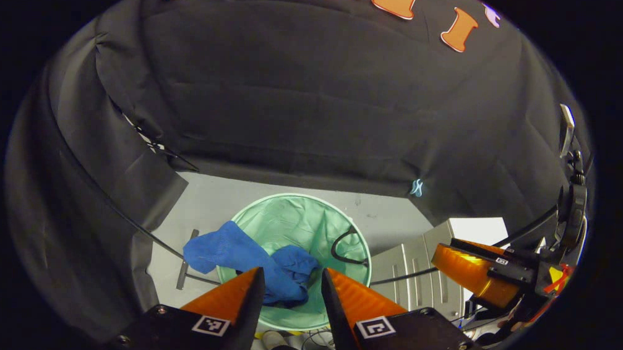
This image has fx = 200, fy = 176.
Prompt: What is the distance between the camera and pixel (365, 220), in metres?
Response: 1.039 metres

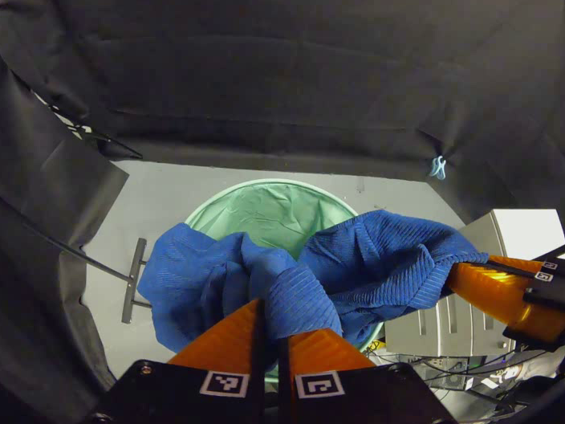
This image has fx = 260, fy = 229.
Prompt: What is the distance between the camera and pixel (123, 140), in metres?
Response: 0.687 metres

